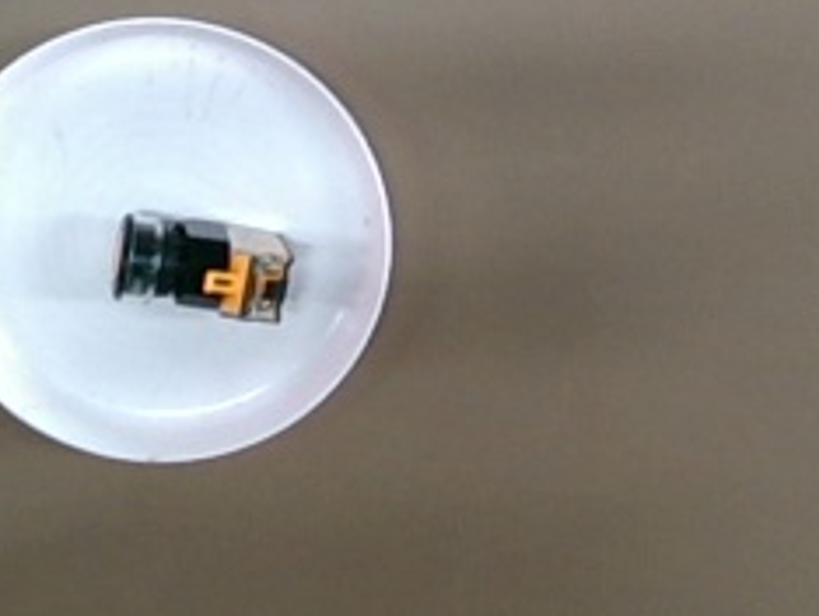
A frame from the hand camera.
**Question:** Find the true width of the switch.
**Answer:** About 3.3 cm

**Question:** distance from camera to the plate?
**Answer:** About 56.3 cm

**Question:** I want to know how far the plate at (47, 355) is from the switch at (204, 267).
**Answer:** About 9.0 cm

**Question:** What's your best estimate of how long the switch is?
**Answer:** About 6.5 cm

**Question:** Tell me the distance from the viewpoint to the switch.
**Answer:** About 52.6 cm

